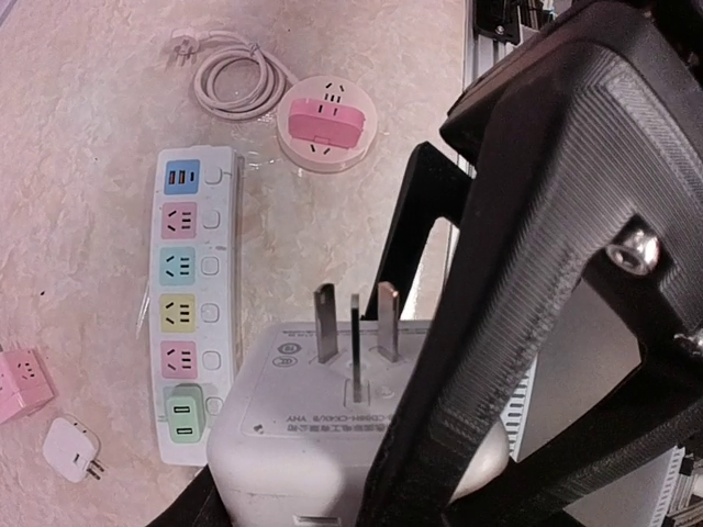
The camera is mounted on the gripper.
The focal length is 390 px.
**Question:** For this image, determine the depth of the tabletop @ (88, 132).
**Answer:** Roughly 13.8 inches.

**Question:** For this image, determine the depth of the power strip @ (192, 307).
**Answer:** Roughly 12.6 inches.

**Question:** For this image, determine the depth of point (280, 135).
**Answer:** Roughly 14.0 inches.

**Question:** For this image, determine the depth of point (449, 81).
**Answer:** Roughly 16.7 inches.

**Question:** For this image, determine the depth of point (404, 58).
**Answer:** Roughly 16.5 inches.

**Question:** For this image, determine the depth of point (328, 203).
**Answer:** Roughly 15.1 inches.

